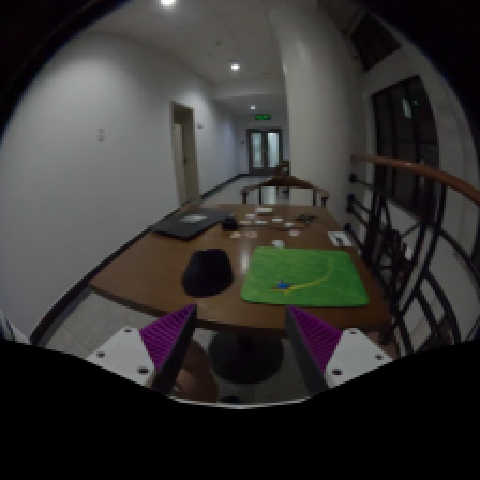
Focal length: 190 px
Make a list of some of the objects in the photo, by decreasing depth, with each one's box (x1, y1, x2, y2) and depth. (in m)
- wooden chair: [240, 176, 330, 208], 1.455 m
- black laptop: [152, 208, 231, 240], 0.654 m
- small black object: [223, 216, 238, 231], 0.619 m
- small white object: [328, 231, 351, 246], 0.522 m
- green mat: [242, 246, 369, 306], 0.385 m
- small black object: [182, 249, 234, 298], 0.358 m
- small white object: [326, 328, 392, 388], 0.069 m
- small white object: [86, 326, 156, 386], 0.067 m

